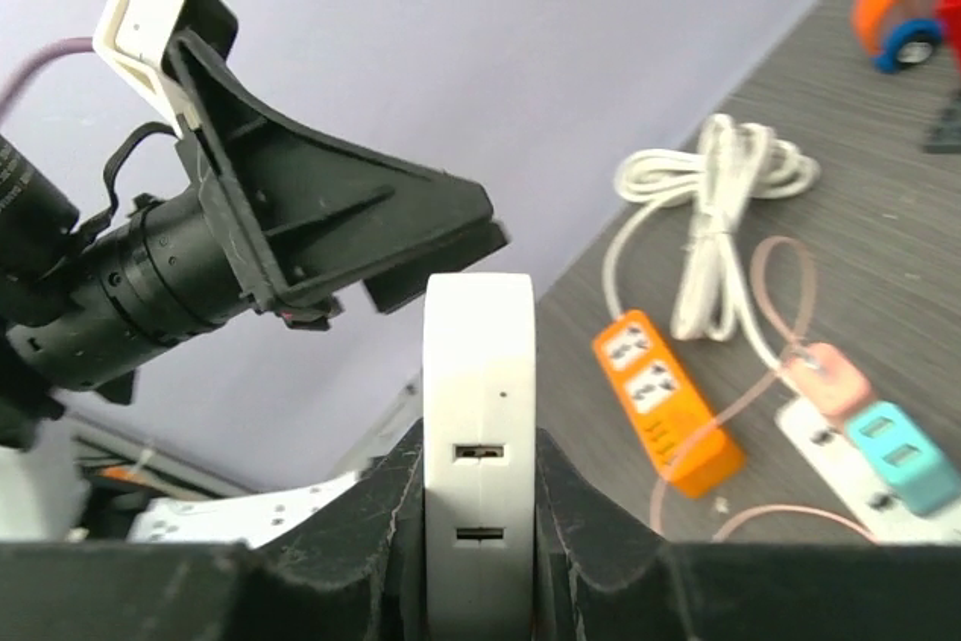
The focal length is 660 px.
What gripper opening do I need for the orange power strip, in centimetres? Digits only.
Answer: 5.0
